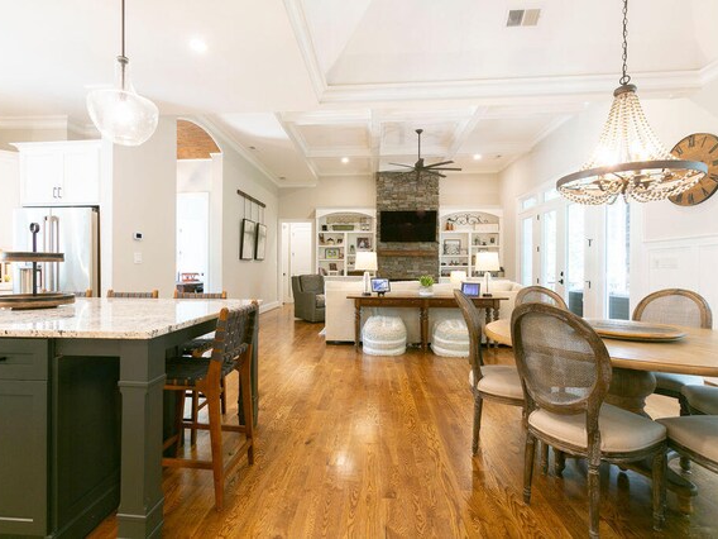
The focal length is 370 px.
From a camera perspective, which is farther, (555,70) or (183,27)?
(555,70)

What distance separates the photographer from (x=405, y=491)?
1865mm

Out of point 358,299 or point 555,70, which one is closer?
point 555,70

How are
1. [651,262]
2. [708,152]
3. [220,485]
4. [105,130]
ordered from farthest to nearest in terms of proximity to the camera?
1. [651,262]
2. [708,152]
3. [105,130]
4. [220,485]

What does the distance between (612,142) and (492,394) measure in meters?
1.76

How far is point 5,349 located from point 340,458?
1.69 m

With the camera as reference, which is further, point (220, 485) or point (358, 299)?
point (358, 299)

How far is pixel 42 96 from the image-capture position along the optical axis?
369 cm

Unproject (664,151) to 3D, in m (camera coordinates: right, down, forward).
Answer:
(1.87, -0.72, 2.32)

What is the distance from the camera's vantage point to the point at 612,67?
3.73 m

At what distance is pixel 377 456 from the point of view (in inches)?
86.7

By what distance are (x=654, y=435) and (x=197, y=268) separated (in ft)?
25.8

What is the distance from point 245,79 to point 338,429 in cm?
321

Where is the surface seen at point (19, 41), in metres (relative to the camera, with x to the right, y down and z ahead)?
(-2.64, -1.77, 2.77)

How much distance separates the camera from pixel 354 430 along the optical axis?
2.53 m

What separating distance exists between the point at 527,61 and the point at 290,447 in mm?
4151

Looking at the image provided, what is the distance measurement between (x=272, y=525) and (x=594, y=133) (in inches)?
230

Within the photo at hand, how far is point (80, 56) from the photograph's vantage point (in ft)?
9.86

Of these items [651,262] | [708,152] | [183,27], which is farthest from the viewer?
[651,262]

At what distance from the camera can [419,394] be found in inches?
128

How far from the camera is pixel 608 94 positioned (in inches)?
152

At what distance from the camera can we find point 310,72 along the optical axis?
134 inches

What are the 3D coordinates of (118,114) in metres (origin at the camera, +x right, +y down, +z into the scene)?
(-1.42, -0.91, 2.11)
